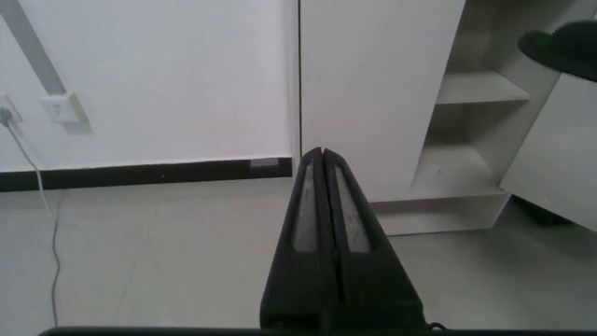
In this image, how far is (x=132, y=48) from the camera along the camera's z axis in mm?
615

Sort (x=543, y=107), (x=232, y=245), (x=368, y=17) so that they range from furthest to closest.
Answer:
(x=232, y=245) > (x=543, y=107) > (x=368, y=17)

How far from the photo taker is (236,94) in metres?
0.687

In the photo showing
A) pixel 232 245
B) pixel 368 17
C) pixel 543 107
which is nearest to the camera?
pixel 368 17

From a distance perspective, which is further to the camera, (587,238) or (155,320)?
(587,238)

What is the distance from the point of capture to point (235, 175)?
802 millimetres

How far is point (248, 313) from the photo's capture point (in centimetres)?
57.0

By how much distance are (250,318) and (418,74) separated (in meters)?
0.509

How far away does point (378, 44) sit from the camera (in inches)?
16.50

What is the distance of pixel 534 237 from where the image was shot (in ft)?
2.318

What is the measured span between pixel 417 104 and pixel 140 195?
68.2 cm

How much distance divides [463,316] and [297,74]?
55.3 cm

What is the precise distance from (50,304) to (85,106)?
16.29 inches

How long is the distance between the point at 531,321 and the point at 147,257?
78.7 centimetres

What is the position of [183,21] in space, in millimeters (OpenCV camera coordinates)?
(-219, -297, 595)

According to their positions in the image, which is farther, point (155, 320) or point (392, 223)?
point (392, 223)

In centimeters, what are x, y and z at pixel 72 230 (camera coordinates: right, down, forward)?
(-52.1, 13.7, 70.7)

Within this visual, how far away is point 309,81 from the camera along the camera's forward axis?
44.1 cm

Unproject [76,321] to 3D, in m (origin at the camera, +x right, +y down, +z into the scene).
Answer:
(-0.405, 0.278, 0.558)

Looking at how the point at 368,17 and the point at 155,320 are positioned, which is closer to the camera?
the point at 368,17

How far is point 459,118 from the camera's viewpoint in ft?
2.484

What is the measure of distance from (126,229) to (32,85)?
1.190 ft

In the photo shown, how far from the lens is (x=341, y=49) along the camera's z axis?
418 millimetres
